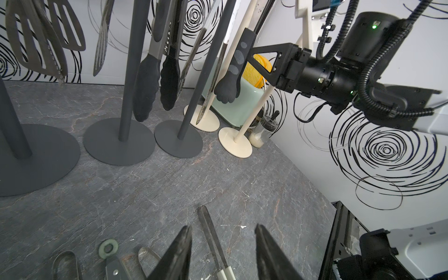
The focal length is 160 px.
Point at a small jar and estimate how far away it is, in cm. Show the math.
Position in the image: (266, 126)
Opposite edges: (255, 127), (269, 137)
Size in the image = √((269 - 255)² + (137 - 127)²) = 17 px
Real size ≈ 6.2 cm
Depth = focal length × real size / size in the image = 160 × 6.2 / 17 = 58.4 cm
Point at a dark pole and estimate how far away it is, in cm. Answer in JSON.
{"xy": [140, 12], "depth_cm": 21.3}
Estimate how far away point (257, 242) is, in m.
0.086
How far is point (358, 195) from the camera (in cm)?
59.0
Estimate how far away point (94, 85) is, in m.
0.440
